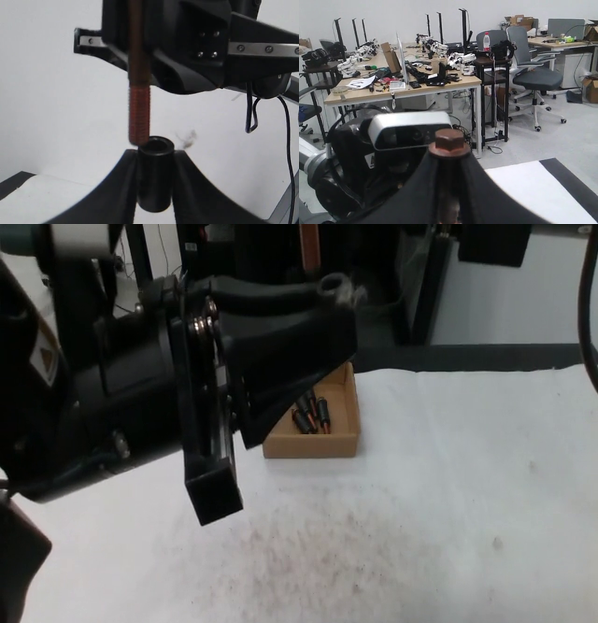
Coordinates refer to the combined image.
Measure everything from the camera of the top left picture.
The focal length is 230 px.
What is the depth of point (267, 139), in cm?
62.7
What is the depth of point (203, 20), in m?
0.12
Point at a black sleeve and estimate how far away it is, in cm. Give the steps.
Position in the image: (155, 179)
Edge pixels: (154, 212), (157, 136)
Span in pixels = √((157 − 154)² + (212 − 136)²) = 76 px
Real span ≈ 3.6 cm
Distance = focal length × real span ÷ span in pixels = 230 × 3.6 ÷ 76 = 10.9 cm
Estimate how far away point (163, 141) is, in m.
0.11
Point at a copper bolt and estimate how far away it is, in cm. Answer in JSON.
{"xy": [139, 117], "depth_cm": 8.9}
